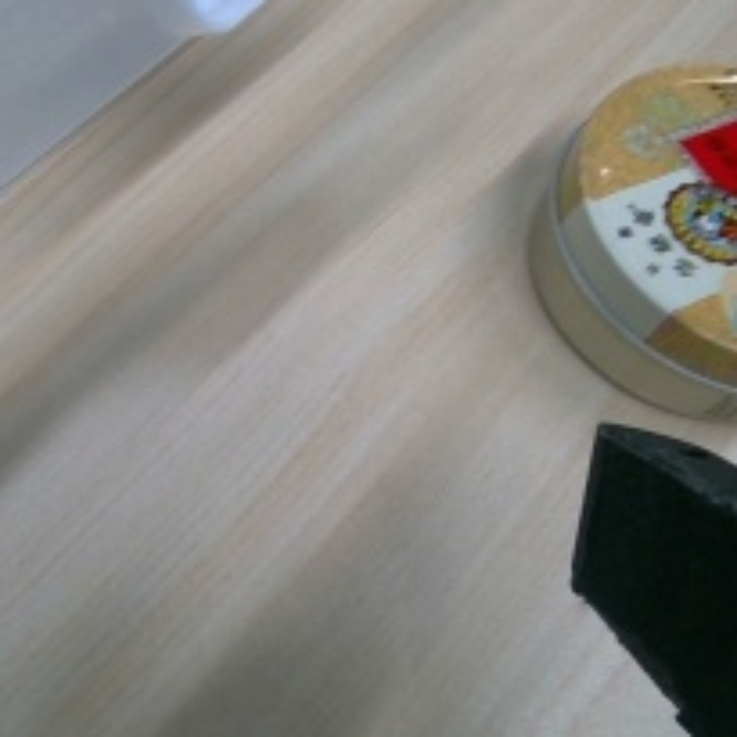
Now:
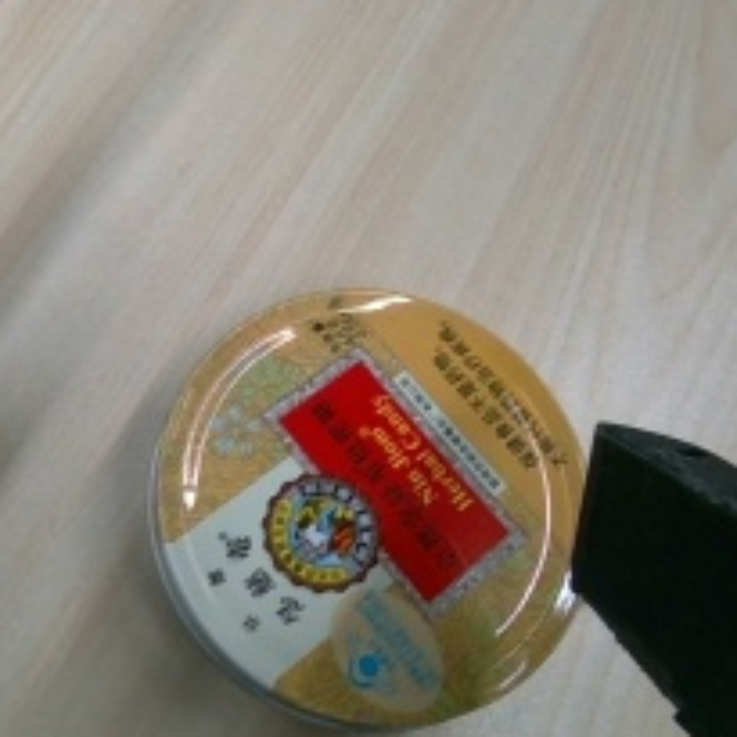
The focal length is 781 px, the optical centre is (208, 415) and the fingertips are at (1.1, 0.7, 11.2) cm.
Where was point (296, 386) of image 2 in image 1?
[694, 122]
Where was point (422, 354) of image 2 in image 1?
out of view
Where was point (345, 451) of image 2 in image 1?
[734, 174]
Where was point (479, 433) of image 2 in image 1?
out of view
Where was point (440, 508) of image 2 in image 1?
out of view
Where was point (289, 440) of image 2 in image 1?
[687, 156]
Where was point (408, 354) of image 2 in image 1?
out of view
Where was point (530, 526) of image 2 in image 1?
out of view
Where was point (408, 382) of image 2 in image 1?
out of view
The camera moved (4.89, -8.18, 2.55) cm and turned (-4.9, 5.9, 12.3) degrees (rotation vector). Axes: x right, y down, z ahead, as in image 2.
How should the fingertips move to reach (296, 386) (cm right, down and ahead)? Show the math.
In image 1: (694, 122)
Lens distortion: small
With the camera's turn undone = (694, 122) rotated by (4.9, -5.9, -12.3) degrees = (529, -27)
Parallax in y = -27 − 386 = -413 px
Pixels from centre = -27 − 415 = -442 px
Depth = (focal length × move down − pixels from centre × move ahead) ÷ parallax = (781 × (-8.18) − (-442) × 2.55) ÷ (-413) = (-6388.58 − (-1127.1)) ÷ (-413) = -5261.48 ÷ (-413) = 12.7 cm
Right of the camera = (x − centre x) × depth ÷ focal length = (296 − 208) × 12.7 ÷ 781 = 1.4 cm
Down from the camera = (y − centre y) × depth ÷ focal length = (386 − 415) × 12.7 ÷ 781 = -0.5 cm
From the fingertips = (right, down, depth) − fingertips = (1.4, -0.5, 12.7) − (1.1, 0.7, 11.2) = (0.3, -1.2, 1.5) cm
Between the fingers? no
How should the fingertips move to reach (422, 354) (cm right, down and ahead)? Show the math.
In image 1: out of view, so can't triangulate
Depth ≈ 12.9 cm
Right of the camera = (x − centre x) × depth ÷ focal length = (422 − 208) × 12.9 ÷ 781 = 3.5 cm
Down from the camera = (y − centre y) × depth ÷ focal length = (354 − 415) × 12.9 ÷ 781 = -1.0 cm
From the fingertips = (right, down, depth) − fingertips = (3.5, -1.0, 12.9) − (1.1, 0.7, 11.2) = (2.4, -1.7, 1.7) cm
Between the fingers? no
